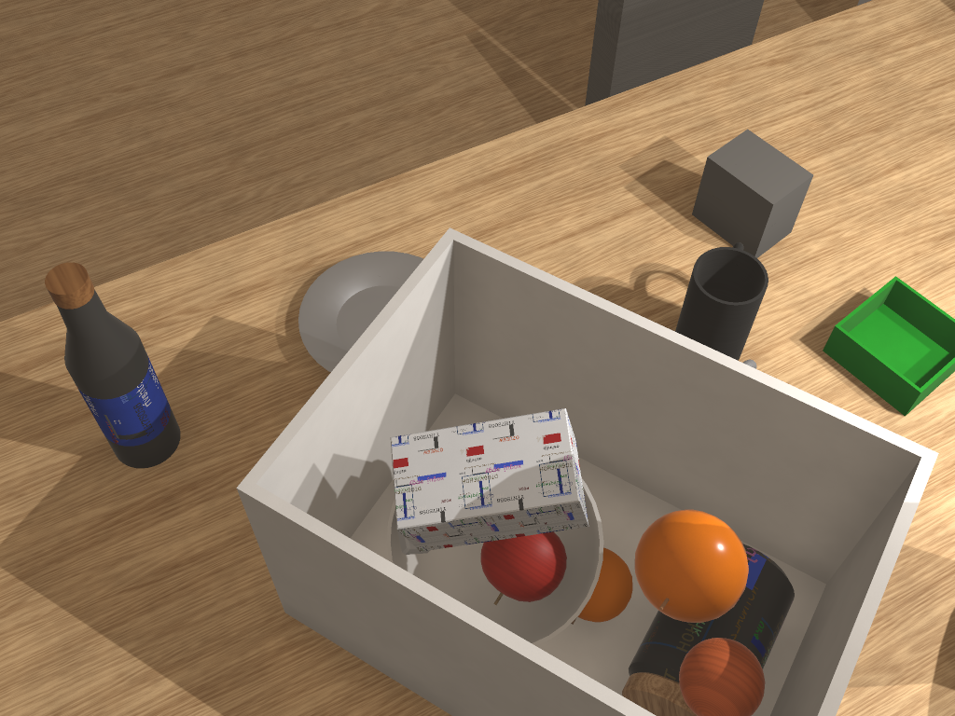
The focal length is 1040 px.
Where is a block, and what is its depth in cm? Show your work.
Pixel: (751, 193)
Opposite edges: (705, 163), (793, 224)
Span in pixels = √((793 - 705)² + (224 - 163)²) = 107 px
Physical span ≈ 11.3 cm
Distance = focal length · physical span / span in pixels = 1040 · 11.3 / 107 = 109.8 cm
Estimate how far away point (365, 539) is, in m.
0.879
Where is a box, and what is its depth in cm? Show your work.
Pixel: (488, 481)
Opposite edges: (394, 494), (579, 467)
Span in pixels = √((579 - 394)² + (494 - 467)²) = 187 px
Physical span ≈ 12.6 cm
Distance = focal length · physical span / span in pixels = 1040 · 12.6 / 187 = 70.1 cm
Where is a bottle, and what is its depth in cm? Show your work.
Pixel: (113, 372)
Opposite edges: (73, 382), (143, 347)
Span in pixels = √((143 - 73)² + (382 - 347)²) = 78 px
Physical span ≈ 5.8 cm
Distance = focal length · physical span / span in pixels = 1040 · 5.8 / 78 = 77.3 cm
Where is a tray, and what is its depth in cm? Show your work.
Pixel: (897, 342)
Opposite edges: (866, 384), (931, 302)
Span in pixels = √((931 - 866)² + (384 - 302)²) = 105 px
Physical span ≈ 10.5 cm
Distance = focal length · physical span / span in pixels = 1040 · 10.5 / 105 = 104.0 cm
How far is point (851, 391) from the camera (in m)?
0.974
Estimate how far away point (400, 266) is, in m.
1.038
